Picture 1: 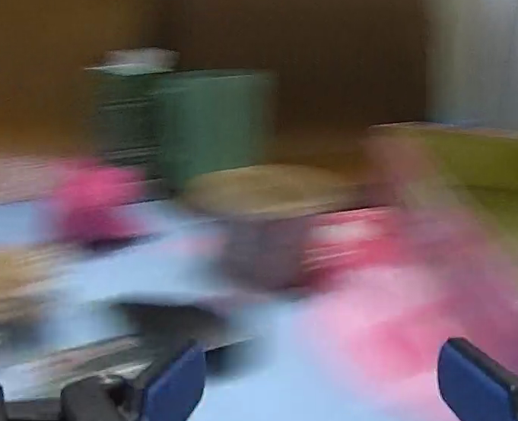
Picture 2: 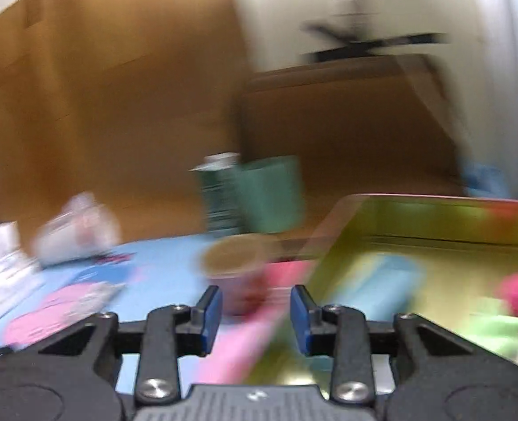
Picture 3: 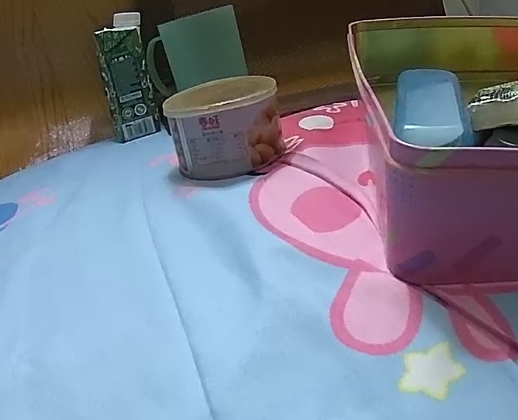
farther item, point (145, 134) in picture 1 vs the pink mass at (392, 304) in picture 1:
point (145, 134) in picture 1
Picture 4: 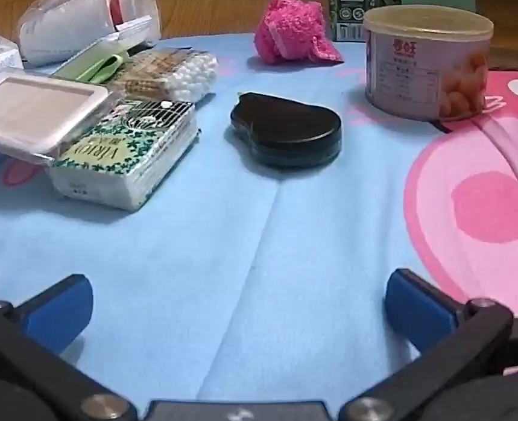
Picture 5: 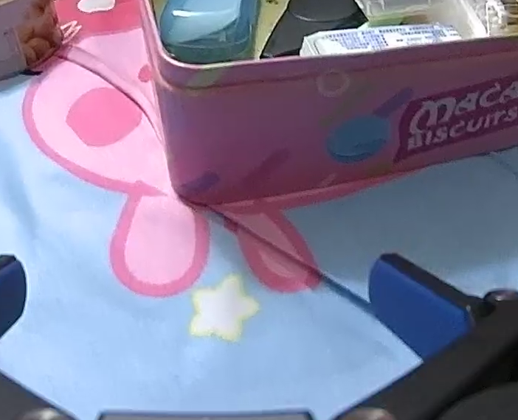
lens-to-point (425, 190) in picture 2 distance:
49.1cm
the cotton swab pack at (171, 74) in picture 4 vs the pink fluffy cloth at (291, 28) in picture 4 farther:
the pink fluffy cloth
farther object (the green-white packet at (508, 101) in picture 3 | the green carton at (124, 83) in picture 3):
the green carton
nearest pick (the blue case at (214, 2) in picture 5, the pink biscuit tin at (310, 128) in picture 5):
the pink biscuit tin
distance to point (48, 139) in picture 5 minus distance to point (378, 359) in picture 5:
7.4cm
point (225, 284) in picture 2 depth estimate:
32.2cm
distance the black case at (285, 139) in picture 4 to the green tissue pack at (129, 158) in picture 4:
7.7cm
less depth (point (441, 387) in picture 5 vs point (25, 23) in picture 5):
point (441, 387) in picture 5
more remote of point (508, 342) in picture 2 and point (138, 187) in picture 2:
point (138, 187) in picture 2
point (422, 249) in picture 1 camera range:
37.7cm
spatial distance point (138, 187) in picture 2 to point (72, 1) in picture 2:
38.3cm
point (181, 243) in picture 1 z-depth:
40.4cm
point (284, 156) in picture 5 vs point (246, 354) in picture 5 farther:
point (284, 156) in picture 5
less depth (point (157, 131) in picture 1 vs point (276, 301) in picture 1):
point (276, 301) in picture 1
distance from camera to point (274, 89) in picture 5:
20.0cm
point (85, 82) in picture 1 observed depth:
50.8cm
